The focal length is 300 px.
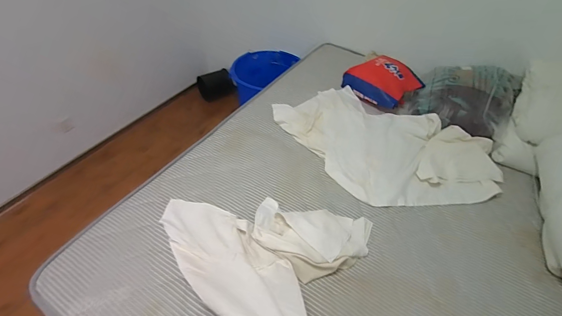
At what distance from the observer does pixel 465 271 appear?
0.957 m

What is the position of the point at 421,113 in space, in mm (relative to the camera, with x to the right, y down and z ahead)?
(631, -201, 1340)

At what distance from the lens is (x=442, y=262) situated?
968 mm

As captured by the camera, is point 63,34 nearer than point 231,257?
No

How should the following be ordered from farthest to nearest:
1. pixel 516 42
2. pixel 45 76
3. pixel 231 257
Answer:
pixel 516 42
pixel 45 76
pixel 231 257

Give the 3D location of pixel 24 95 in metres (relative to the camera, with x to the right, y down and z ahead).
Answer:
(-1.232, -0.301, 1.433)

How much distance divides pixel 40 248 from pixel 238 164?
112.4 centimetres

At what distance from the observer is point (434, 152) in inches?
50.42

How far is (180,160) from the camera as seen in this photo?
46.67 inches

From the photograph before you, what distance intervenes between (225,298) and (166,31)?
2002 millimetres

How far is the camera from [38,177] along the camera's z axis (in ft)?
5.645

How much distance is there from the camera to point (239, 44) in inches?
96.61

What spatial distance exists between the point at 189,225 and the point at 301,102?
2.515ft

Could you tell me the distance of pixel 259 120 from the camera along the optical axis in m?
1.349

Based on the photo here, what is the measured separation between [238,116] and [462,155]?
0.989 meters

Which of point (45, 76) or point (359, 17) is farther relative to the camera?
point (359, 17)

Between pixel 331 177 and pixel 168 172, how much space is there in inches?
24.49

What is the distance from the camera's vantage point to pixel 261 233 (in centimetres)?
96.3

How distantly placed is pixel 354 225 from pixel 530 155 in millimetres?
748

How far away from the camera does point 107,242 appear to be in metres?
0.930

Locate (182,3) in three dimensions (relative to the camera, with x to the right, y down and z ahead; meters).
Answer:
(-0.689, -1.089, 2.098)

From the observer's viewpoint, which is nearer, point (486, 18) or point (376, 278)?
point (376, 278)

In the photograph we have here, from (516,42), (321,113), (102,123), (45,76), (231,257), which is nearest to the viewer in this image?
(231,257)
